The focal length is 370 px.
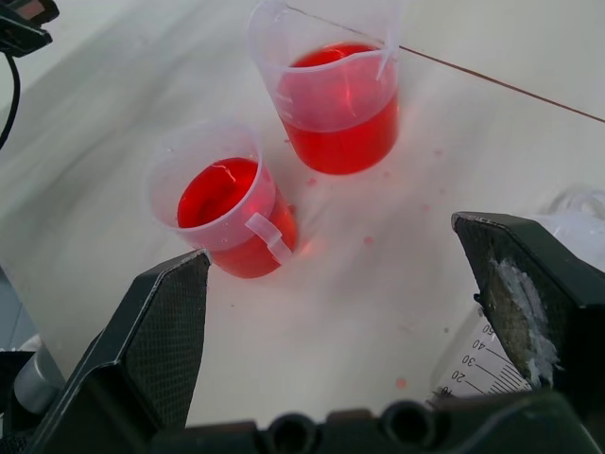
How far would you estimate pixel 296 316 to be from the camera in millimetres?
236

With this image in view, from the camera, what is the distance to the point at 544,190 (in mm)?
236

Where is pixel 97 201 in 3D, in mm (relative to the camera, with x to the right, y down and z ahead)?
(-176, -22, 326)

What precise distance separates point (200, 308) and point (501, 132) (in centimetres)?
25.8

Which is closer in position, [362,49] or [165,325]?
[165,325]

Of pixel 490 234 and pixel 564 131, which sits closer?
pixel 490 234

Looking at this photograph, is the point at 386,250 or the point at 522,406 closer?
the point at 522,406

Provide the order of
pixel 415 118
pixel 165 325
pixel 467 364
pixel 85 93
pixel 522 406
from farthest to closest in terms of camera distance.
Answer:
pixel 85 93 > pixel 415 118 > pixel 467 364 > pixel 165 325 > pixel 522 406

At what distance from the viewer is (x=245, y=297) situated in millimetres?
249

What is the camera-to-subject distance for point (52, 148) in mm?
367

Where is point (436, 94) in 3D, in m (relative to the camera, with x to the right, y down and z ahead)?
(0.109, -0.104, 0.292)

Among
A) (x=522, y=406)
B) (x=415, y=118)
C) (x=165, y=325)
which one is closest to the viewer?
(x=522, y=406)

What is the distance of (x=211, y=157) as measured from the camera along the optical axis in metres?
0.248

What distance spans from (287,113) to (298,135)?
0.82 inches

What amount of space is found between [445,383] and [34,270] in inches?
12.61

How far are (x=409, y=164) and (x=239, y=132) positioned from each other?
12.3 centimetres

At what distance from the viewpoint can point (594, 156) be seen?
0.786 feet

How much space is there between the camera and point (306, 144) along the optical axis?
10.41 inches

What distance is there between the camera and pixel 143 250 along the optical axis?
29.1cm

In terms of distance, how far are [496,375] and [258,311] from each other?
14.1cm

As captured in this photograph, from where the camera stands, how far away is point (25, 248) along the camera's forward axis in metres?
0.318

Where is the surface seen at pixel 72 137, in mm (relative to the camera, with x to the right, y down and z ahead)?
(-225, -89, 369)

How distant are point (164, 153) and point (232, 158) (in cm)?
4.3
